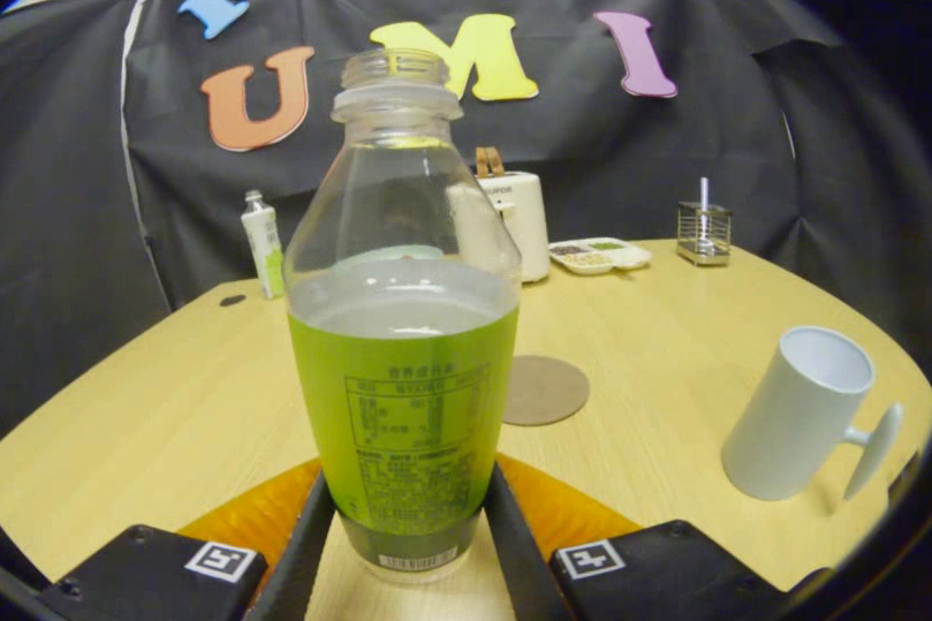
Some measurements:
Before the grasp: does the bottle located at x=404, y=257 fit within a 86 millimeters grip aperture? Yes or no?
yes
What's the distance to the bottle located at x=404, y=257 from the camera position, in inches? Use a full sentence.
The z-distance from the camera to the bottle located at x=404, y=257 is 3 inches.
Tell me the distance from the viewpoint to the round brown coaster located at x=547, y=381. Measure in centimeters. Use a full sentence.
The round brown coaster located at x=547, y=381 sits 28 centimeters from the camera.
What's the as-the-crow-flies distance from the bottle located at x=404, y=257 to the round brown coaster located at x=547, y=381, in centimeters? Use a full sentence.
The straight-line distance between the bottle located at x=404, y=257 and the round brown coaster located at x=547, y=381 is 24 centimeters.
